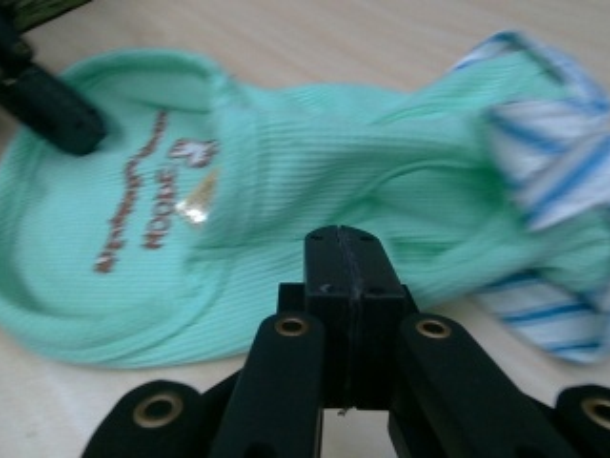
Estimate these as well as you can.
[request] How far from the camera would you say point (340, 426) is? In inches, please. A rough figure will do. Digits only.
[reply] 5
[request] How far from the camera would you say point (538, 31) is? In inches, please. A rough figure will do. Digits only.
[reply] 9
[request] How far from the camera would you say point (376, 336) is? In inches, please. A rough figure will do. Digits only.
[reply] 3
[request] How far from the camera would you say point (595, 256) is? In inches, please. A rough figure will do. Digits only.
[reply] 5
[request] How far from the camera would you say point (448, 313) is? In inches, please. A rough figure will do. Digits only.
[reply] 6
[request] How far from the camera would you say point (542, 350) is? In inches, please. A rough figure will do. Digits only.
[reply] 5
